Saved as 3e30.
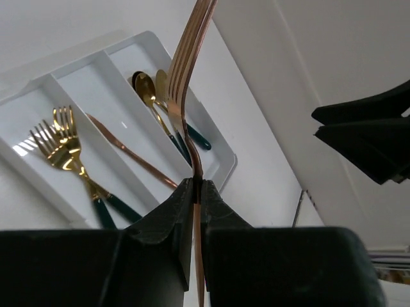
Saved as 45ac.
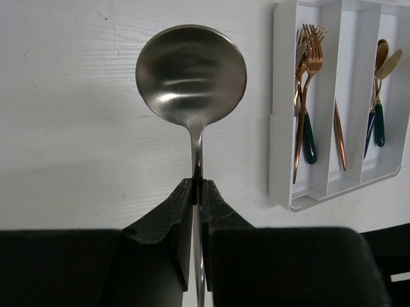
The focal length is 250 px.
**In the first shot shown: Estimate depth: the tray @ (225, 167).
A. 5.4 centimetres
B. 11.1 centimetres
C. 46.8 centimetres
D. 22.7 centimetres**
C

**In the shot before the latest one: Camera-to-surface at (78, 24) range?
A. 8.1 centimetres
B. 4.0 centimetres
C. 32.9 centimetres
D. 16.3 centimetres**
C

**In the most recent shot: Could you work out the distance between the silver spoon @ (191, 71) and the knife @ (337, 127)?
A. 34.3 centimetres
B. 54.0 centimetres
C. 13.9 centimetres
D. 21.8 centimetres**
A

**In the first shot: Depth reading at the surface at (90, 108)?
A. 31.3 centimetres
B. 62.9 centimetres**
A

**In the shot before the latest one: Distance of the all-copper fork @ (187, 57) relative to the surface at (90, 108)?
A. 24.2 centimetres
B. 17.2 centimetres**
A

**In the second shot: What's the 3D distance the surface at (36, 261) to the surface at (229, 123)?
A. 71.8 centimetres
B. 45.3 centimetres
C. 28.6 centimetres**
C

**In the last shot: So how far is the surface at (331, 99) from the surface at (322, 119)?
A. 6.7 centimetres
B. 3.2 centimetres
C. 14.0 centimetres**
B

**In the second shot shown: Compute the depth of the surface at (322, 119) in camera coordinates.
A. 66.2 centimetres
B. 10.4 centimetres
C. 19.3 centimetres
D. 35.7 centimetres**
D

